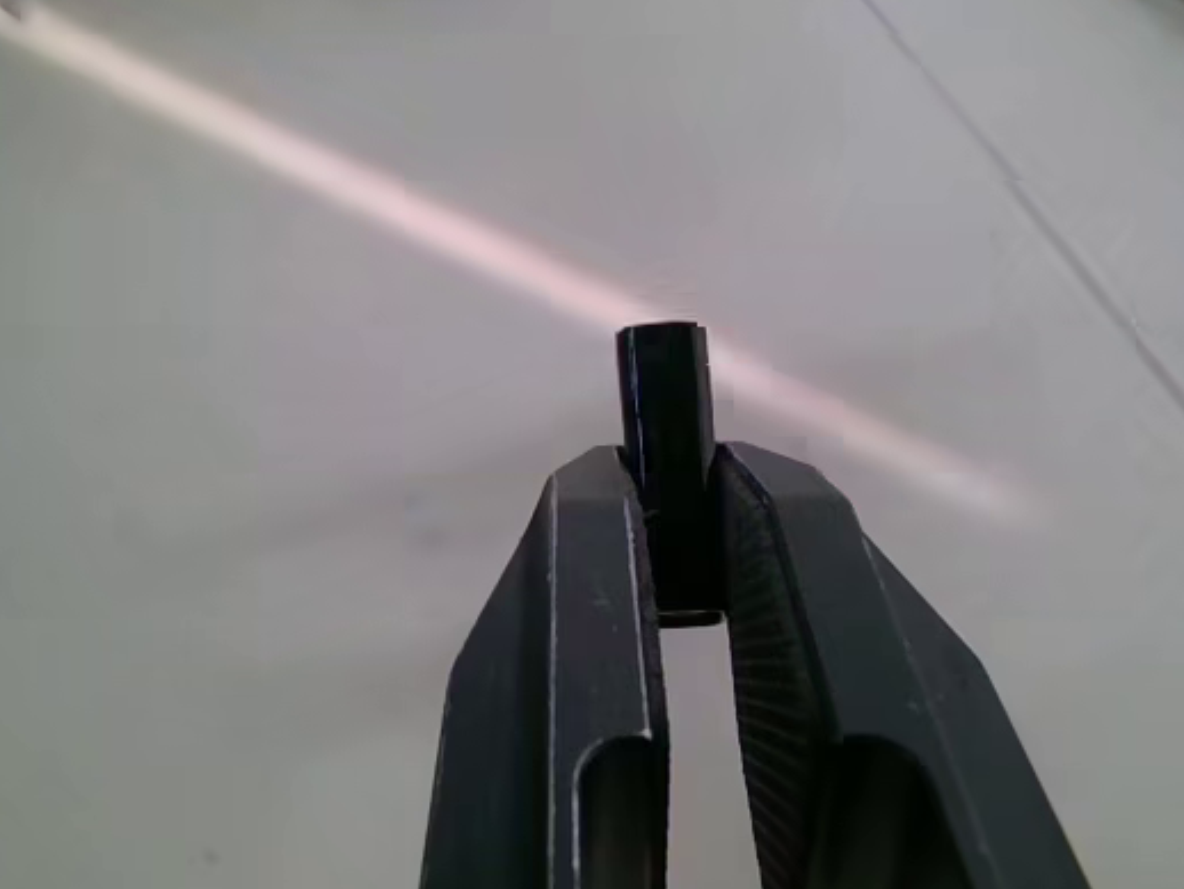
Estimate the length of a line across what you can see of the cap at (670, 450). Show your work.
True size ~ 3.3 cm
Edge pixels: (660, 322), (684, 613)
Size in the image = sqrt((684 - 660)**2 + (613 - 322)**2) = 292 px
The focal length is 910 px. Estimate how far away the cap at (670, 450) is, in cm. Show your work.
Depth = focal length * true size / size in the image = 910 * 3.3 / 292 = 10.3 cm
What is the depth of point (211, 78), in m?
0.241
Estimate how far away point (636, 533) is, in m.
0.077
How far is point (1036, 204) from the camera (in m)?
0.285
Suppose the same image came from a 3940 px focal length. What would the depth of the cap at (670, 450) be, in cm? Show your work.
Depth = focal length * true size / size in the image = 3940 * 3.3 / 292 = 44.5 cm
